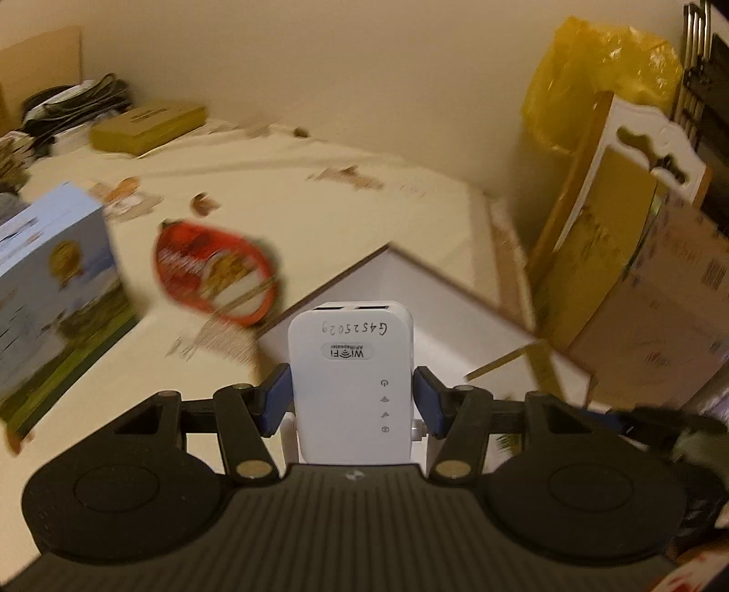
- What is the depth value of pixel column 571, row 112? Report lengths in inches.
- Approximately 22.6 in.
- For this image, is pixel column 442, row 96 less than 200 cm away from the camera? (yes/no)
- Yes.
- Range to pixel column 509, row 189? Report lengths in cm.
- Approximately 94.2 cm.
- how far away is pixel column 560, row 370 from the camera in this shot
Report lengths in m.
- Approximately 0.371 m.
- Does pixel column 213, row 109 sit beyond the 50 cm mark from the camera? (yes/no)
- Yes.
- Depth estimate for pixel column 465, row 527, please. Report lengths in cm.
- Approximately 4.4 cm.
